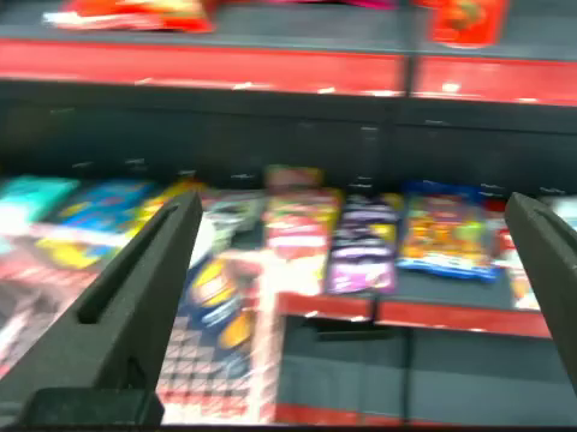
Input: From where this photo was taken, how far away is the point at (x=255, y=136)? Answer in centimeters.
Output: Looking through the camera, the point at (x=255, y=136) is about 82.0 centimeters away.
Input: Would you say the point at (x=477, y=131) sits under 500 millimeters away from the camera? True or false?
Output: False
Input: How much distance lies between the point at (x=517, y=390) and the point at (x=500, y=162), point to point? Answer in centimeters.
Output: The direct distance between the point at (x=517, y=390) and the point at (x=500, y=162) works out to 57.3 centimeters.
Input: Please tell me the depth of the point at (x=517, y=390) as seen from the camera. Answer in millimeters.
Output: The camera sees the point at (x=517, y=390) at a depth of 902 millimeters.
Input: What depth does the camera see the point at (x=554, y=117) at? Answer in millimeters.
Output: The distance between the lens and the point at (x=554, y=117) is 679 millimeters.
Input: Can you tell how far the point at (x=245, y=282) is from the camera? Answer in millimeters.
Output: The point at (x=245, y=282) is at a depth of 464 millimeters.
